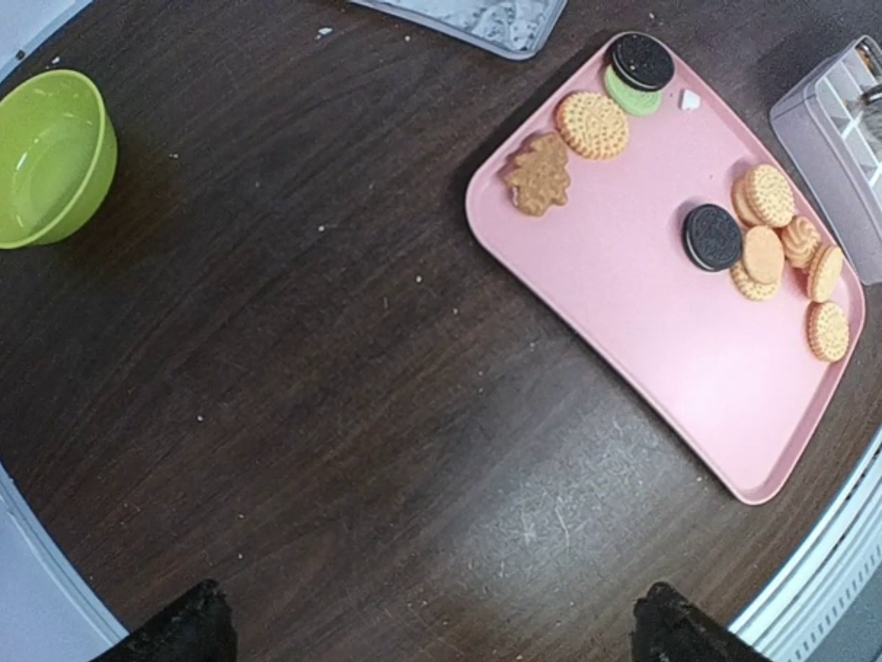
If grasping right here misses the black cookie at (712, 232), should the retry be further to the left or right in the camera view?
right
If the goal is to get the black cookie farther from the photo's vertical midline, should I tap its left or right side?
left
